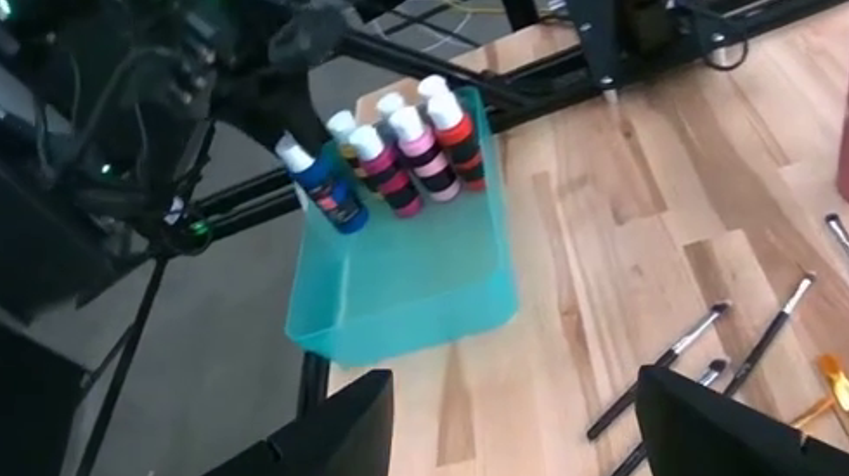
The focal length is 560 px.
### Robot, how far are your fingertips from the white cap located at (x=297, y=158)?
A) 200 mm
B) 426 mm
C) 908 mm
B

